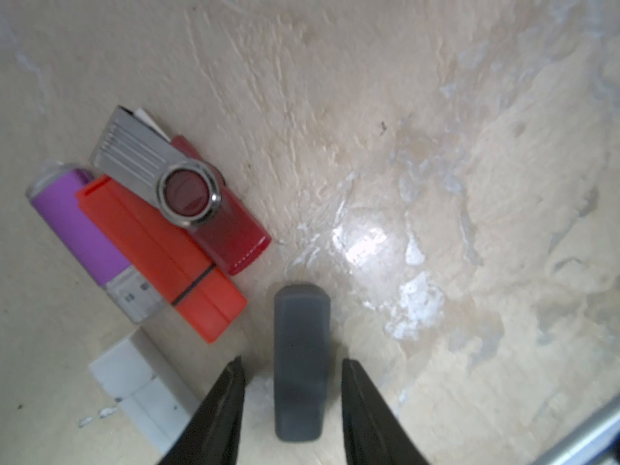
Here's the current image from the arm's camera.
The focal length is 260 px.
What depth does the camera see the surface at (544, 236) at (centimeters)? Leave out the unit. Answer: 9.5
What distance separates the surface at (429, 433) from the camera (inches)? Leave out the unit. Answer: 4.2
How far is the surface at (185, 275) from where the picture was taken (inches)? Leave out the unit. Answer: 2.9
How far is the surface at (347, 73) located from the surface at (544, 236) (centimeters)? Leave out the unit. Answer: 8.6
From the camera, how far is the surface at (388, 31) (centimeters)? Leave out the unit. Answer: 7.6
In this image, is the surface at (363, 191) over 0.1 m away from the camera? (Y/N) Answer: N
